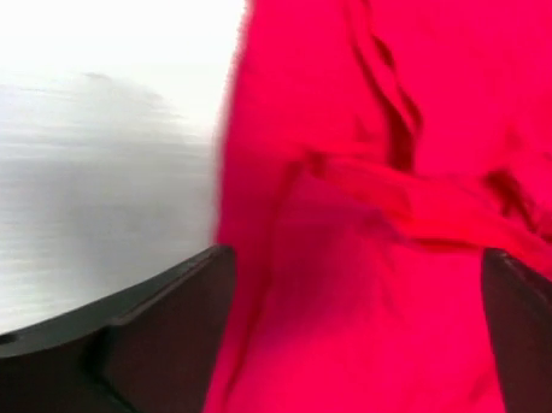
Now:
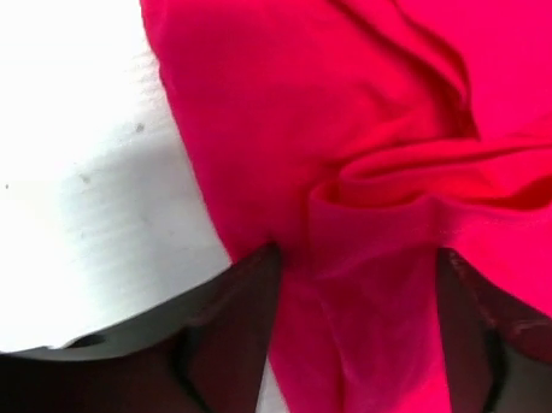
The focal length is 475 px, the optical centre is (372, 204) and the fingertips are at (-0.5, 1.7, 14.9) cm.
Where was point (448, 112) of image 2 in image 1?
[395, 151]
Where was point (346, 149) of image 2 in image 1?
[327, 152]
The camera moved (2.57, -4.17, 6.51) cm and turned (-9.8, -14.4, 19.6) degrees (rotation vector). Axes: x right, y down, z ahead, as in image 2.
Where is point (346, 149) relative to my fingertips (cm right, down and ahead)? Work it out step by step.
In image 1: (327, 152)
Lens distortion: small
Without the rotation = (327, 152) rotated by (9.8, 14.4, -19.6) degrees = (416, 67)
Disparity in y = 67 − 149 = -82 px
Pixels from centre = 67 − 204 = -137 px
Depth = (focal length × move down − pixels from centre × move ahead) ÷ disparity = (475 × (-4.17) − (-137) × 6.51) ÷ (-82) = (-1980.75 − (-891.87)) ÷ (-82) = -1088.88 ÷ (-82) = 13.3 cm
Right of the camera = (x − centre x) × depth ÷ focal length = (346 − 372) × 13.3 ÷ 475 = -0.7 cm
Down from the camera = (y − centre y) × depth ÷ focal length = (149 − 204) × 13.3 ÷ 475 = -1.5 cm
Offset = (right, down, depth) − fingertips = (-0.7, -1.5, 13.3) − (-0.5, 1.7, 14.9) = (-0.2, -3.2, -1.6) cm
If I closed now, would that point be between the fingertips? no
